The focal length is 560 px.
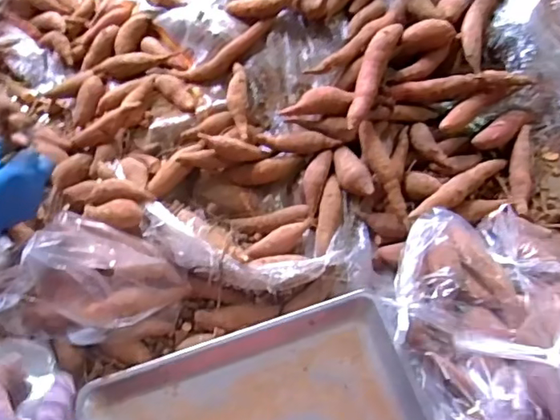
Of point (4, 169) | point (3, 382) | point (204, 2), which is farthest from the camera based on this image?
point (204, 2)

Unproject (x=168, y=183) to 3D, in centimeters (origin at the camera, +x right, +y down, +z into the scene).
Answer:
(-15.2, -3.5, 75.4)

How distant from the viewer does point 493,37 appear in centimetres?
80.8

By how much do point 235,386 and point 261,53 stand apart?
0.485 m

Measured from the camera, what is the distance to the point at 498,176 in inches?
30.46

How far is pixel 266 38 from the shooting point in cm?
82.7

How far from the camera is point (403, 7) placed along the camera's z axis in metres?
0.837

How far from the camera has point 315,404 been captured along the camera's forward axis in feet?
1.875

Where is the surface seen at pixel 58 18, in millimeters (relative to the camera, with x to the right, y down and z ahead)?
(-375, -326, 944)

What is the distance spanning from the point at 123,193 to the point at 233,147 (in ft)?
0.508

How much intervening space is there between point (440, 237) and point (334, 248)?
0.136 meters

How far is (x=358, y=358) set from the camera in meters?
0.592

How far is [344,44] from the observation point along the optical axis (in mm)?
810

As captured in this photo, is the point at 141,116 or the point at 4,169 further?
the point at 141,116

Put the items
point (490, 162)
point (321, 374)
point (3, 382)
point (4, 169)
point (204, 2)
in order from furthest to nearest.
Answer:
1. point (204, 2)
2. point (490, 162)
3. point (4, 169)
4. point (321, 374)
5. point (3, 382)

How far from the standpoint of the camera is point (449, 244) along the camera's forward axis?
2.132 ft

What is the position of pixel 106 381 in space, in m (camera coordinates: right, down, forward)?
(-0.184, 0.181, 0.589)

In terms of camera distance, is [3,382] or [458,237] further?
[458,237]

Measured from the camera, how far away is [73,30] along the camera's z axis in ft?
3.081

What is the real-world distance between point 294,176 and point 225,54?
0.699 ft

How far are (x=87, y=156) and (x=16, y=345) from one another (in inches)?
11.22

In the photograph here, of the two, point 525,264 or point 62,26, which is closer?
point 525,264

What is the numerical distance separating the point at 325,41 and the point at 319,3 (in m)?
0.055
